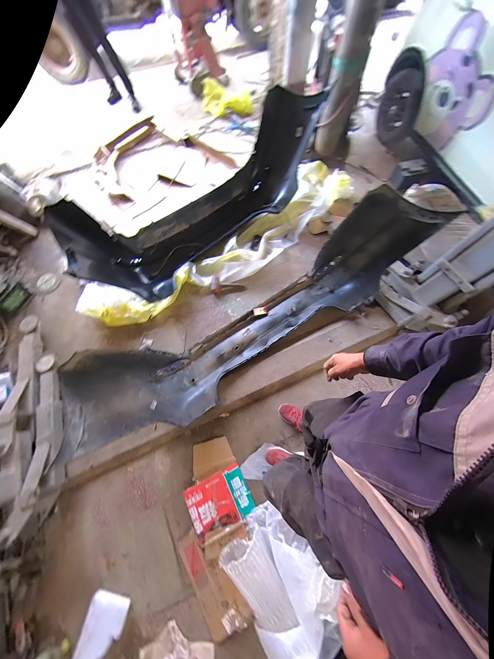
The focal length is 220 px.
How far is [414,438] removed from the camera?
21.6 centimetres

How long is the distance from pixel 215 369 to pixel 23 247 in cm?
209.3

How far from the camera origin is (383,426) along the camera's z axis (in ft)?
0.868

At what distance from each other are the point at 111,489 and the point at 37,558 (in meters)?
0.444

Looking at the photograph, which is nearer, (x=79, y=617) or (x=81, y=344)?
(x=79, y=617)

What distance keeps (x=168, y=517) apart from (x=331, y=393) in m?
1.221

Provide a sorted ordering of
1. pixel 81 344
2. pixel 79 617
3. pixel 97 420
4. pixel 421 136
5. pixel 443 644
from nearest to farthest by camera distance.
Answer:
1. pixel 443 644
2. pixel 97 420
3. pixel 79 617
4. pixel 81 344
5. pixel 421 136

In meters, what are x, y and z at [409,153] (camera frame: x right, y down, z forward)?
(1.491, -1.613, 1.968)

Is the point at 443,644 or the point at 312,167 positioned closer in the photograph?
the point at 443,644

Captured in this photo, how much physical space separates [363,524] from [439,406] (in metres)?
0.161

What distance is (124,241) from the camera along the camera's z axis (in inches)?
60.95

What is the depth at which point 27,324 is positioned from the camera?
154.0cm

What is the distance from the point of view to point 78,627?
3.547 ft

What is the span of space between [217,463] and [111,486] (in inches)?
25.03

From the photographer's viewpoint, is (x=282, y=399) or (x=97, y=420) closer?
(x=97, y=420)

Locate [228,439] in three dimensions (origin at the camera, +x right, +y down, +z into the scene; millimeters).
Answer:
(-114, 697, 1362)

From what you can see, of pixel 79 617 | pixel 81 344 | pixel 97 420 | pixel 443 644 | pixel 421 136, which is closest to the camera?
pixel 443 644

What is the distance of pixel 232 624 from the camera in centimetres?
105.7

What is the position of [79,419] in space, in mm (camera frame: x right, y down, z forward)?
(-716, 384, 918)

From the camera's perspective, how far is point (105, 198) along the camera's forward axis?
7.000 feet

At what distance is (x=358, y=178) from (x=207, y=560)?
10.178ft

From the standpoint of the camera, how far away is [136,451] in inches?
52.60

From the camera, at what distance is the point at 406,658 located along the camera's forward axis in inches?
6.59
